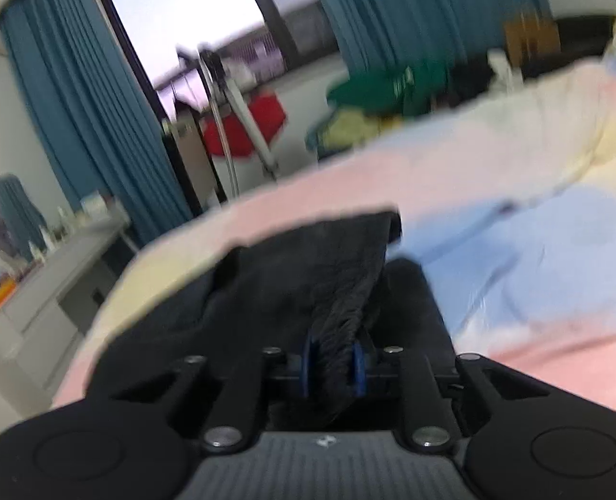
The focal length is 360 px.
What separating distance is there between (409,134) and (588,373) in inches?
23.87

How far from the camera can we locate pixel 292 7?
169.4 cm

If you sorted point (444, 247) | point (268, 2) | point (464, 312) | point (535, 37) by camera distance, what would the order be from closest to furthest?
1. point (464, 312)
2. point (444, 247)
3. point (535, 37)
4. point (268, 2)

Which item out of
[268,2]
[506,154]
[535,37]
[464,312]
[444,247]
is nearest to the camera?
[464,312]

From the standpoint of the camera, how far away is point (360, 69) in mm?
1625

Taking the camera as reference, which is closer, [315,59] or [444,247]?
[444,247]

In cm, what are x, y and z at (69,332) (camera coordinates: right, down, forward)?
(-105.1, 34.8, 127.3)

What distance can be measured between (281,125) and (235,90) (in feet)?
1.13

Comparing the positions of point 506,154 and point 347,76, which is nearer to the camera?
point 506,154

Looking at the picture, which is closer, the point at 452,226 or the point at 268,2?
the point at 452,226

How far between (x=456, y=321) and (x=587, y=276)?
126 millimetres

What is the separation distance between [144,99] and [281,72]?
82.2 centimetres

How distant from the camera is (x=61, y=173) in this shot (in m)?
1.95

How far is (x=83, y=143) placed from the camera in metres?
1.88

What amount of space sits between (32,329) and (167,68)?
1.68 meters

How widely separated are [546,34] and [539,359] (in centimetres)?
176.2

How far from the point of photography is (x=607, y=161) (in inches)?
13.18

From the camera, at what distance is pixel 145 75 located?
1912 mm

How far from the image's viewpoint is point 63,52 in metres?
1.57

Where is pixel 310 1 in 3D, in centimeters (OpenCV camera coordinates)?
(-0.9, -142.1, 166.9)

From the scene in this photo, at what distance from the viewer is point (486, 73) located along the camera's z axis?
119.9cm

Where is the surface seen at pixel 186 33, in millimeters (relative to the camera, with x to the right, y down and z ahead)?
(-765, -1328, 1796)

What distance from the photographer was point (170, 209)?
2.07 metres
